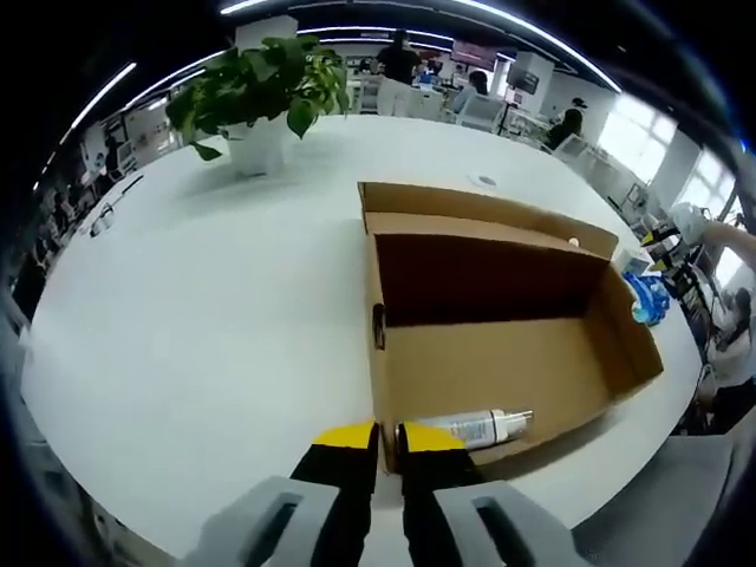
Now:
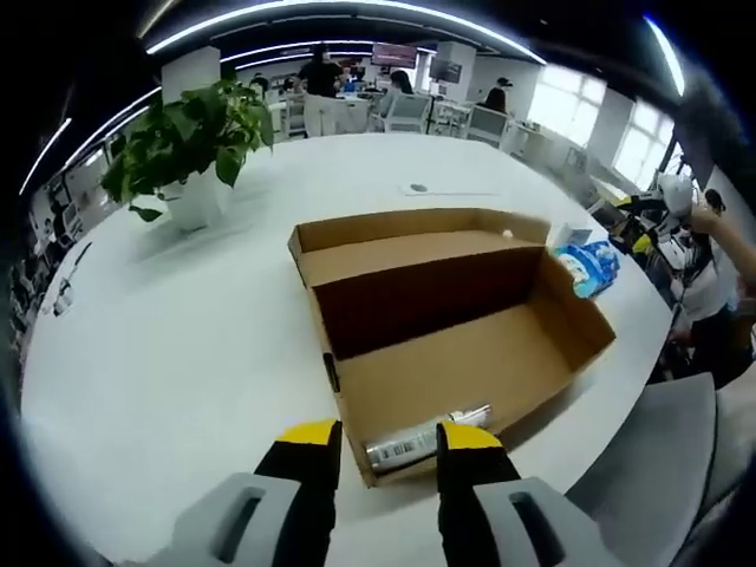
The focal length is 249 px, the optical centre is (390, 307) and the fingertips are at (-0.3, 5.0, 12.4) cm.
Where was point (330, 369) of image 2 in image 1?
[377, 323]
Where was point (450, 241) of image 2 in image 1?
[517, 233]
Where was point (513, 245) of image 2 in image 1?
[579, 250]
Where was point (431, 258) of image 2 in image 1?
[499, 238]
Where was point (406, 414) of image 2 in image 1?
[446, 399]
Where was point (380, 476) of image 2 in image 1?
[404, 461]
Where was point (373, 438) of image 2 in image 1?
[408, 416]
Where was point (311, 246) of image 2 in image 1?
[374, 207]
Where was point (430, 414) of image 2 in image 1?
[470, 406]
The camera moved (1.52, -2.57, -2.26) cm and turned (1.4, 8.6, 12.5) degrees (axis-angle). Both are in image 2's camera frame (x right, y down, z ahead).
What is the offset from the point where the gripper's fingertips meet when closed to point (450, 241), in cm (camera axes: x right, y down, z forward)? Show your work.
Match in image 1: (517, 233)
Lens distortion: too large to triangulate
Depth ~ 30.5 cm
Right of the camera ~ 7.8 cm
Down from the camera ~ -8.4 cm
From the fingertips = (right, down, depth) - fingertips = (7.8, -8.4, 30.5) - (-0.3, 5.0, 12.4) = (8.1, -13.4, 18.1) cm
Between the fingers? no
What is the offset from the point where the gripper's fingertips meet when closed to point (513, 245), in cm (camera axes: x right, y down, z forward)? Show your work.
Match in image 1: (579, 250)
Lens distortion: too large to triangulate
Depth ~ 27.1 cm
Right of the camera ~ 15.0 cm
Down from the camera ~ -7.6 cm
From the fingertips = (right, down, depth) - fingertips = (15.0, -7.6, 27.1) - (-0.3, 5.0, 12.4) = (15.3, -12.6, 14.7) cm
Between the fingers? no
